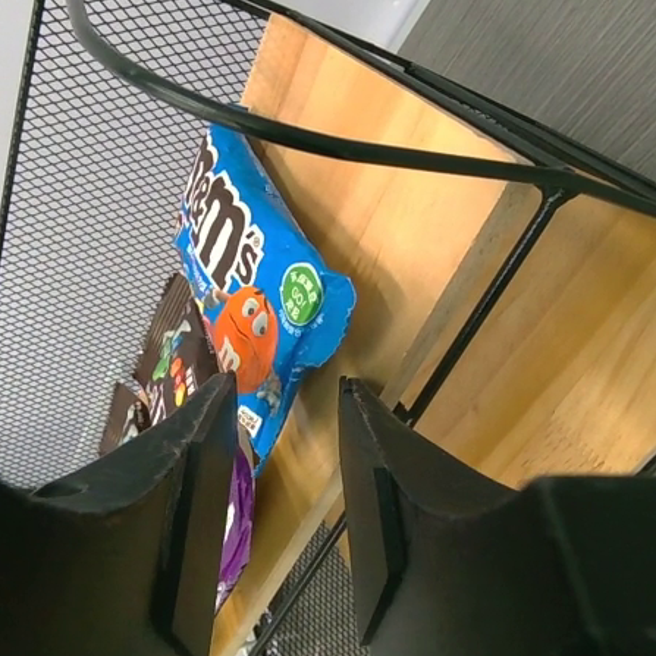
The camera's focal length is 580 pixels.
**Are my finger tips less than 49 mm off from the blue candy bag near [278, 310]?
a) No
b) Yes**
b) Yes

